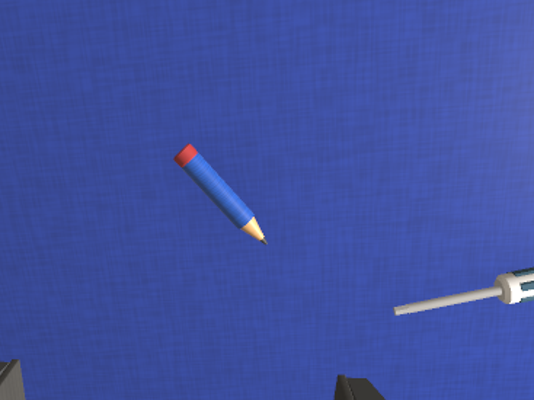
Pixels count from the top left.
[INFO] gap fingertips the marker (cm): 23.2
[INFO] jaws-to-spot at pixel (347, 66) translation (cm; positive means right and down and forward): [8.7, -7.1, 25.2]
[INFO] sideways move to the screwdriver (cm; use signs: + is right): 22.2
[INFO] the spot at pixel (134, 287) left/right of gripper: left
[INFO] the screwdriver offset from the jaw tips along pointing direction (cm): 21.9
